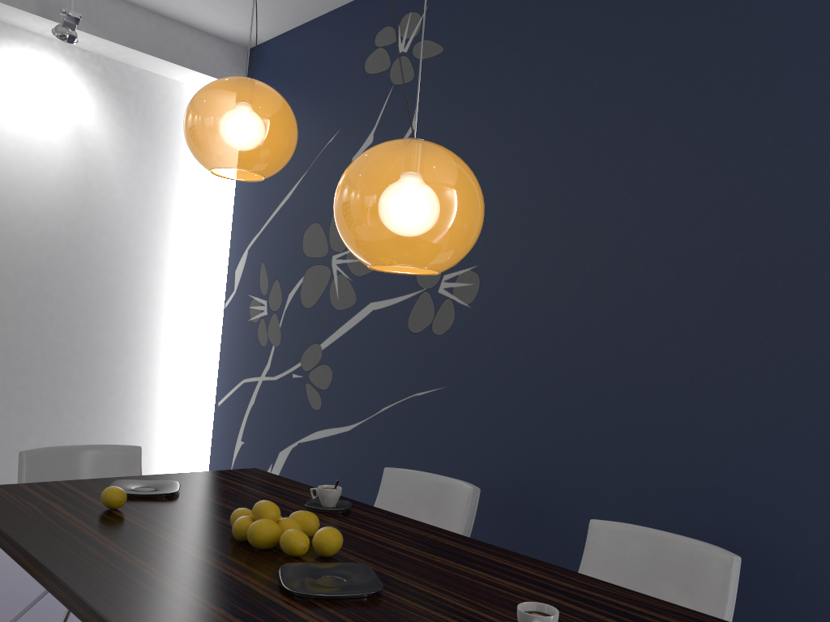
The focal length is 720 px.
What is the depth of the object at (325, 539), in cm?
188.9
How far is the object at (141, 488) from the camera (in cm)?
248.0
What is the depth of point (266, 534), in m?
1.868
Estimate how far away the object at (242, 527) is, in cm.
197.0
